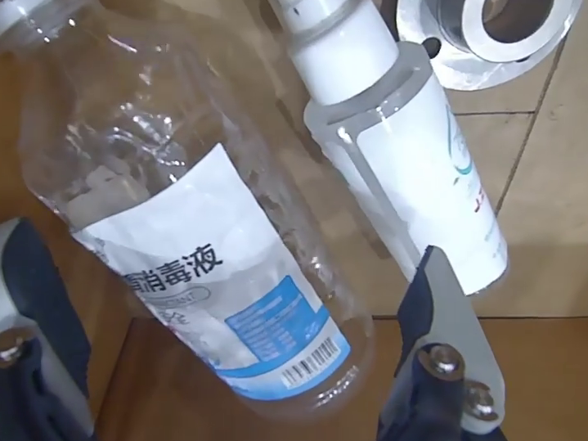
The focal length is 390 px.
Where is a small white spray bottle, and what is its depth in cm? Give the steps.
Pixel: (379, 114)
Endpoints: (312, 133), (435, 77)
Size in pixels = sqrt((435 - 312)^2 + (133 - 77)^2) = 135 px
Physical size ≈ 4.0 cm
Depth = focal length * physical size / size in pixels = 390 * 4.0 / 135 = 11.6 cm
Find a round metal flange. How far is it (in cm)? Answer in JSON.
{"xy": [477, 15], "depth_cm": 11.0}
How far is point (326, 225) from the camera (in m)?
0.174
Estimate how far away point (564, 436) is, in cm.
15.8
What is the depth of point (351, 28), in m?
0.110
